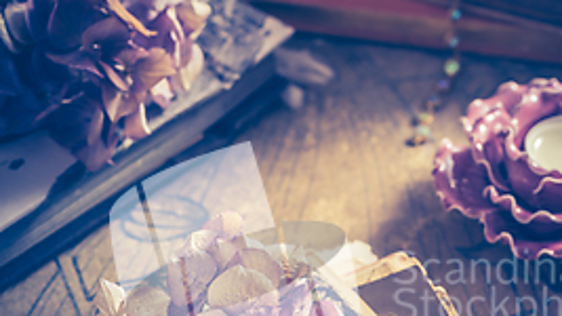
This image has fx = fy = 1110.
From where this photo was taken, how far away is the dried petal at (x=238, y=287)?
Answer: 33.1cm.
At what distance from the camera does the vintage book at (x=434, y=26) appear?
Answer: 46.3cm.
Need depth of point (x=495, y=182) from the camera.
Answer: 38.7cm.
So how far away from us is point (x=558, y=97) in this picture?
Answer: 40.3cm.
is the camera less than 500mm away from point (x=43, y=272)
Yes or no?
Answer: Yes.
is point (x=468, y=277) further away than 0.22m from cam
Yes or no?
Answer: Yes.
